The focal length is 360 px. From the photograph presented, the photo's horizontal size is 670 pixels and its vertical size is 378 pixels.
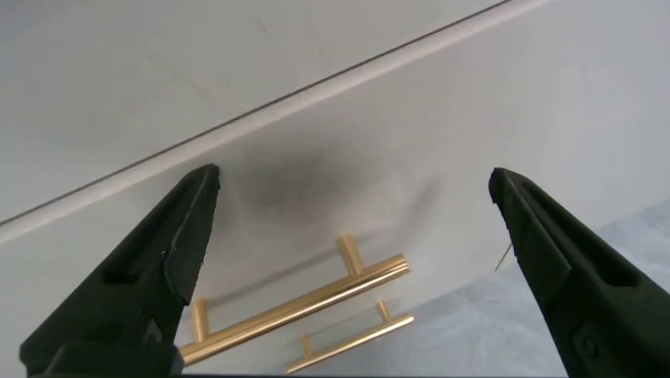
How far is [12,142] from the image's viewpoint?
116mm

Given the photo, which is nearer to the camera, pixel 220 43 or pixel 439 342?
pixel 220 43

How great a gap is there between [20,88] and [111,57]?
2.8 cm

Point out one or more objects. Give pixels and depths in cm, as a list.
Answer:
- brass handle (299, 308): 18.9 cm

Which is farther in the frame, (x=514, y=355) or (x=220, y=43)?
(x=514, y=355)

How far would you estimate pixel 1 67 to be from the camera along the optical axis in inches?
3.89

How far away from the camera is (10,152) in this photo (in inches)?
4.68

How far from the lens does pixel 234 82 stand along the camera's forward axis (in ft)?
0.431

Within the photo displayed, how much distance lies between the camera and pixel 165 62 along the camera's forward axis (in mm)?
117

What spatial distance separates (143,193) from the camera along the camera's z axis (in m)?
0.143

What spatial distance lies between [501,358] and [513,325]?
5.3 centimetres

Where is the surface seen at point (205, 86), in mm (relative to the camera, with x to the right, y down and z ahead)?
(-47, -37, 128)

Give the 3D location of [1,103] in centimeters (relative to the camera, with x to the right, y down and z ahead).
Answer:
(-10.1, -2.6, 10.6)

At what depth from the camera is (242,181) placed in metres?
0.158

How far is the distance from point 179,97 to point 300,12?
0.173 ft

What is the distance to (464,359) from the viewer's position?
1.808ft

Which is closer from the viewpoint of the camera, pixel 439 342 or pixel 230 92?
pixel 230 92
